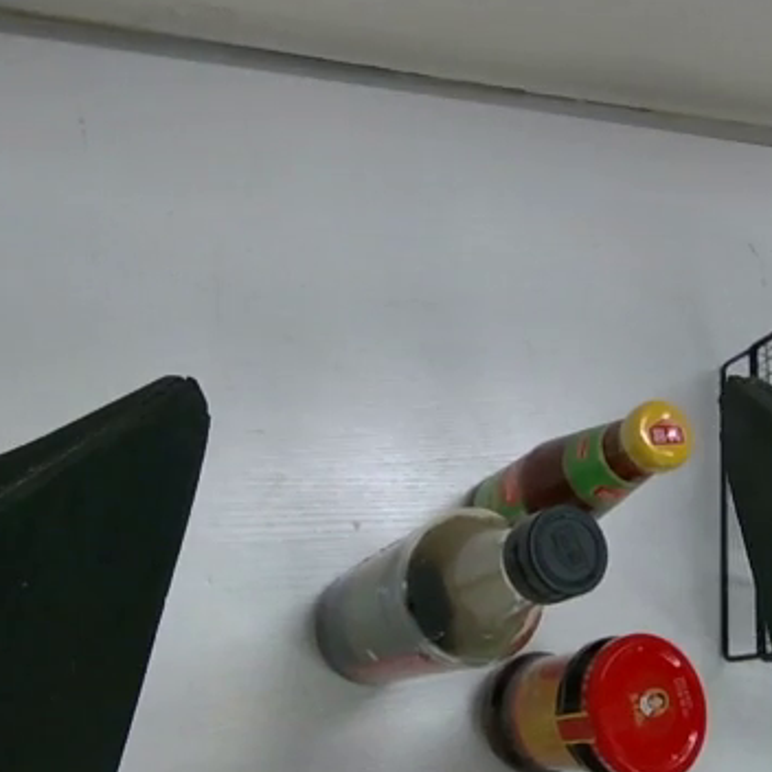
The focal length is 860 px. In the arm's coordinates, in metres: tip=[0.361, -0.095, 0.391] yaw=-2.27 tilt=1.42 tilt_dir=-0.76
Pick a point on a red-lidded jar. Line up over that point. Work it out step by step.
Red-lidded jar: pixel (617, 713)
Spot straight below the gripper: (197, 658)
Gap right in the image ≈ 0.175 m
Gap up in the image ≈ -0.031 m
Image right, in the arm's axes = (cos(yaw), sin(yaw)) = (cos(-2.27), sin(-2.27)) = (-0.644, -0.765)
Image up, in the arm's axes = (-sin(yaw), cos(yaw)) = (0.765, -0.644)
Move = gap right * image right + gap up * image up = 0.175 * (-0.644, -0.765) + (-0.031) * (0.765, -0.644) = (-0.136, -0.114) m
Target = tip + move = (0.361, -0.095) + (-0.136, -0.114) = (0.225, -0.209) m
Distance to move = sqrt((-0.136)^2 + (-0.114)^2) = 0.177 m
Already lined up (within 0.02 m)? 0.177 >= 0.02, so no
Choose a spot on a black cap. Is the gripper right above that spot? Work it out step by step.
Black cap: pixel (555, 549)
Spot straight below the gripper: (197, 658)
Gap right in the image ≈ 0.086 m
Gap up in the image ≈ 0.011 m
Image right, in the arm's axes = (cos(yaw), sin(yaw)) = (cos(-2.27), sin(-2.27)) = (-0.644, -0.765)
Image up, in the arm's axes = (-sin(yaw), cos(yaw)) = (0.765, -0.644)
Move = gap right * image right + gap up * image up = 0.086 * (-0.644, -0.765) + 0.011 * (0.765, -0.644) = (-0.047, -0.073) m
Target = tip + move = (0.361, -0.095) + (-0.047, -0.073) = (0.314, -0.168) m
Distance to move = sqrt((-0.047)^2 + (-0.073)^2) = 0.087 m
Lined up (within 0.02 m)? 0.087 >= 0.02, so no
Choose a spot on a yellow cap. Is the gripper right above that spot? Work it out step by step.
Yellow cap: pixel (656, 435)
Spot straight below the gripper: (197, 658)
Gap right in the image ≈ 0.170 m
Gap up in the image ≈ 0.083 m
Image right, in the arm's axes = (cos(yaw), sin(yaw)) = (cos(-2.27), sin(-2.27)) = (-0.644, -0.765)
Image up, in the arm's axes = (-sin(yaw), cos(yaw)) = (0.765, -0.644)
Move = gap right * image right + gap up * image up = 0.170 * (-0.644, -0.765) + 0.083 * (0.765, -0.644) = (-0.046, -0.184) m
Target = tip + move = (0.361, -0.095) + (-0.046, -0.184) = (0.315, -0.279) m
Distance to move = sqrt((-0.046)^2 + (-0.184)^2) = 0.190 m
Lined up (within 0.02 m)? 0.190 >= 0.02, so no
